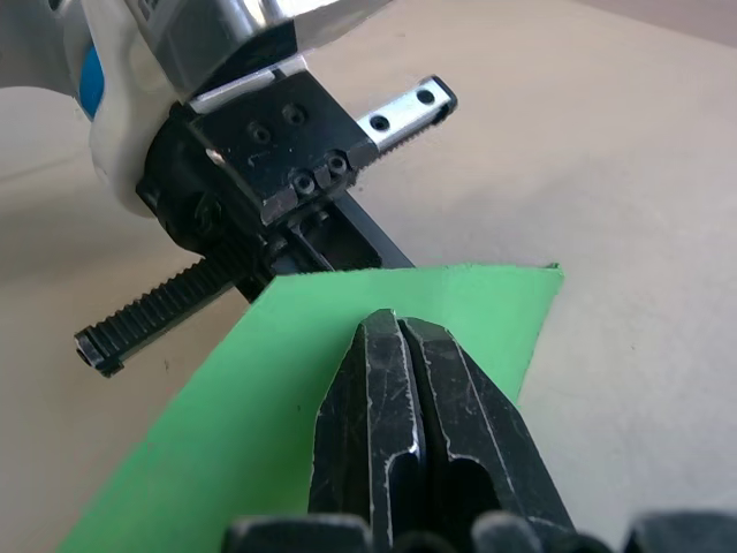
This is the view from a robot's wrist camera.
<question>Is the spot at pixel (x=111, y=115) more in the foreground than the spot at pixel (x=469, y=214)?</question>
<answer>Yes</answer>
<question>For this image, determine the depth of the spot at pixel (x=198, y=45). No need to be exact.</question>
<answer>Close to 8 centimetres.</answer>
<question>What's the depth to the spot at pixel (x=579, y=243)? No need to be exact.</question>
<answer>Roughly 16 centimetres.</answer>
